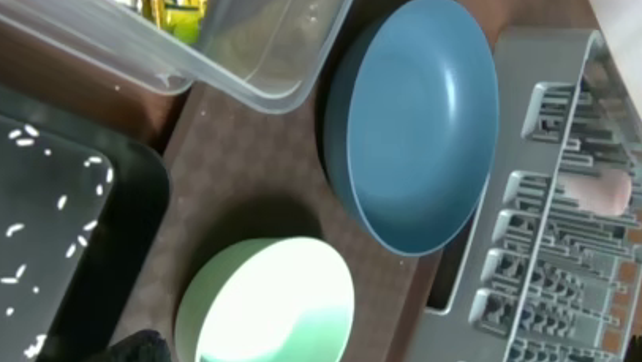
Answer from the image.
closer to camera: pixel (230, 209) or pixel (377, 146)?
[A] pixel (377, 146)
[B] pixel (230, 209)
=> [B]
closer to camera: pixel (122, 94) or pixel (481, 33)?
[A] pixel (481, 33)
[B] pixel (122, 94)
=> [B]
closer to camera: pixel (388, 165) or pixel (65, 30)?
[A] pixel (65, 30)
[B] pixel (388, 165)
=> [A]
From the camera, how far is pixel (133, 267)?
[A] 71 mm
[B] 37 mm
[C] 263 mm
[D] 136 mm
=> [C]
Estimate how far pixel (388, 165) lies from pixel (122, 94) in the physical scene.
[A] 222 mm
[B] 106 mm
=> [A]
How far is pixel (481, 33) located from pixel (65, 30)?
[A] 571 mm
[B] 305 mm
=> [B]
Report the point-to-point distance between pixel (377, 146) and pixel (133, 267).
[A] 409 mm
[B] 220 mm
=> [B]
